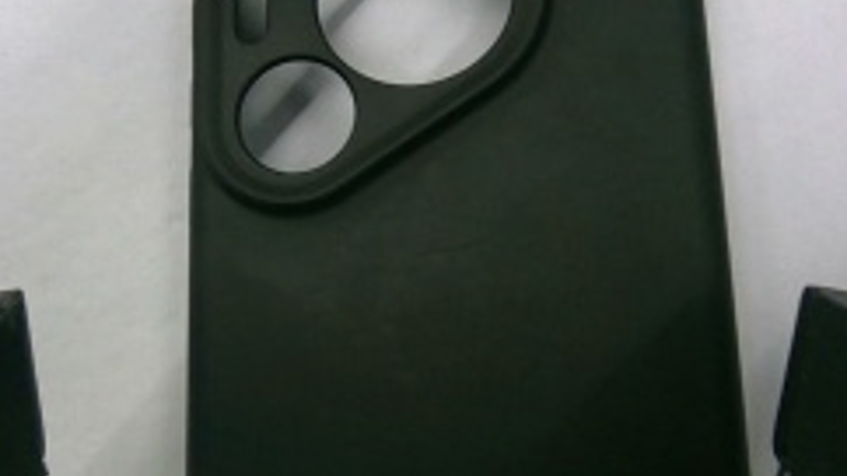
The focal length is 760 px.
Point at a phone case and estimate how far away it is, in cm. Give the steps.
Location: (463, 365)
Endpoints: (190, 258), (726, 258)
Span in the image = 726 - 190 = 536 px
Physical span ~ 7.9 cm
Distance = focal length * physical span / span in the image = 760 * 7.9 / 536 = 11.2 cm
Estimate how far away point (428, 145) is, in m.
0.116
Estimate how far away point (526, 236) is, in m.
0.112
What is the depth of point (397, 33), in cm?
12.5
